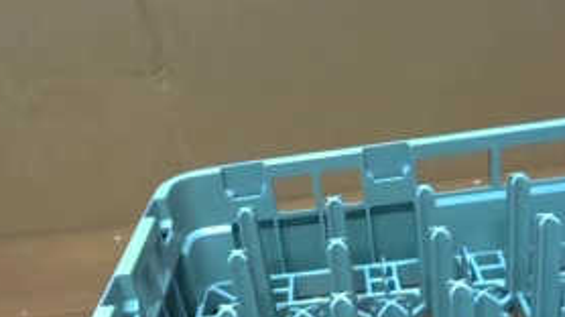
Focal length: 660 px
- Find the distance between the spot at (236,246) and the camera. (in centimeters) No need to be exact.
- The spot at (236,246) sits 46cm from the camera.
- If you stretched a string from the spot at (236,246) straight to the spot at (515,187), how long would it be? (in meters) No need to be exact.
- The distance from the spot at (236,246) to the spot at (515,187) is 0.19m.
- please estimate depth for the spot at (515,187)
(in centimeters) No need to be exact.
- The estimated depth of the spot at (515,187) from the camera is 42cm.
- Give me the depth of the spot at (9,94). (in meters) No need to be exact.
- The distance from the camera to the spot at (9,94) is 0.61m.
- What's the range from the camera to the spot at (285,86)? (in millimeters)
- The spot at (285,86) lies at roughly 596mm from the camera.
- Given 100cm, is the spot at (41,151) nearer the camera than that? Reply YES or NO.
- YES
